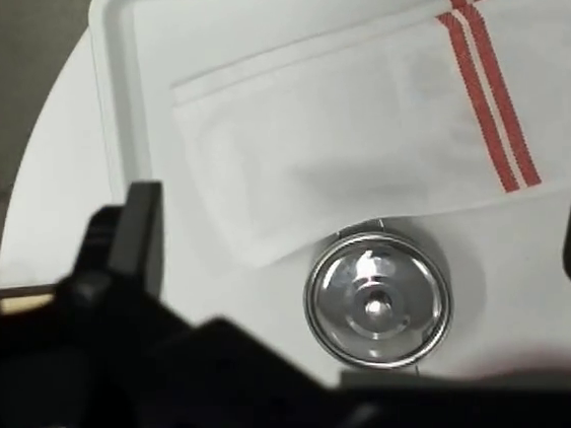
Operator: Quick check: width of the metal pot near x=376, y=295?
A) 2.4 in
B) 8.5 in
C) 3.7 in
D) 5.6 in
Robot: C
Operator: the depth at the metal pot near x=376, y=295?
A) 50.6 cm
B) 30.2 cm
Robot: A
